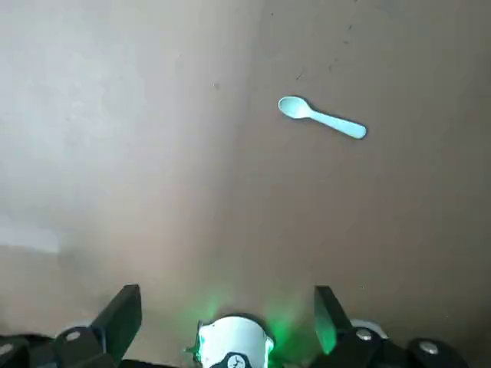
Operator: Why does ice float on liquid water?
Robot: Ice floats because water expands as it freezes, making ice less dense than liquid water.
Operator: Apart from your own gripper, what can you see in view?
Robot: I can see a pale blue spoon lying on a plain brownish-grey surface.
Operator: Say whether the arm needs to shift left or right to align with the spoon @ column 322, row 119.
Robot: right
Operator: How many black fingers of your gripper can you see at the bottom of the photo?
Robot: Two black fingers are visible.
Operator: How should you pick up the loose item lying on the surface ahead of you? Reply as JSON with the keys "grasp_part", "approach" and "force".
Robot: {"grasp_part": "middle of the handle", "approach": "from above, with the fingers closing across the handle", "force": "gentle"}
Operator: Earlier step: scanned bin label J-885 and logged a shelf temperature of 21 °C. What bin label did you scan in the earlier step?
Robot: Bin label J-885.
